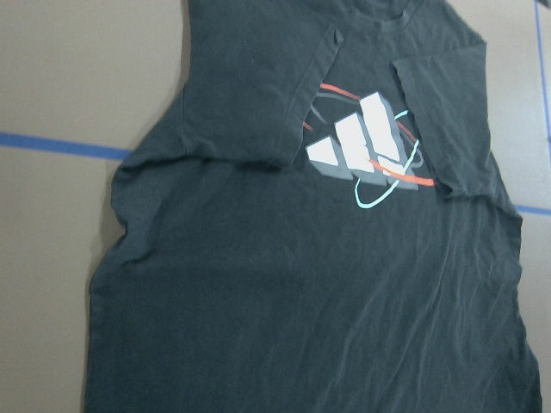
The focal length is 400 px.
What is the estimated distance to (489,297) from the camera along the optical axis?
537mm

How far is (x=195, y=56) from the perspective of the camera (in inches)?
14.18

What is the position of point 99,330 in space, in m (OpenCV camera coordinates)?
(-0.130, 0.090, 0.294)

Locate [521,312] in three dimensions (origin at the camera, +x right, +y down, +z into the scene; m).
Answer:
(0.353, 0.150, 0.574)

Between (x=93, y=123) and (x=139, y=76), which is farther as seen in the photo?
(x=139, y=76)

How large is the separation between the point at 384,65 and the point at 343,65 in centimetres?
6.7

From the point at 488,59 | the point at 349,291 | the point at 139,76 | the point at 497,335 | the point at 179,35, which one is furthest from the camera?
the point at 488,59

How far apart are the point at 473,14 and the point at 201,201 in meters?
0.54

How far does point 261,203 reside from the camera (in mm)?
378

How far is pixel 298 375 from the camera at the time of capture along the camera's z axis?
14.72 inches

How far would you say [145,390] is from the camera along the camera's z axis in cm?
30.5

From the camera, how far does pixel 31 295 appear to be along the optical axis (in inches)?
10.88

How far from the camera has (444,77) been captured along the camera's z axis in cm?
54.8

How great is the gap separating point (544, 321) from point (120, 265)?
0.61 metres

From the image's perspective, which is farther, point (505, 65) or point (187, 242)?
point (505, 65)

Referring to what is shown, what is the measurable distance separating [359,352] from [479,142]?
0.35m

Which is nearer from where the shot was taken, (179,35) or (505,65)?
(179,35)

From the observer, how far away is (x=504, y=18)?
658mm

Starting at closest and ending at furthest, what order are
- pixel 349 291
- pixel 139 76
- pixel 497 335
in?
1. pixel 139 76
2. pixel 349 291
3. pixel 497 335

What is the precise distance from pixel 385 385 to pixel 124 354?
0.27 m

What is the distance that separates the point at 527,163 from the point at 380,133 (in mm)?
323

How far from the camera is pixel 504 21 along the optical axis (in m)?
0.66

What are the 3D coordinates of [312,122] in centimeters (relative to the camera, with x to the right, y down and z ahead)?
(3.8, -9.1, 42.4)
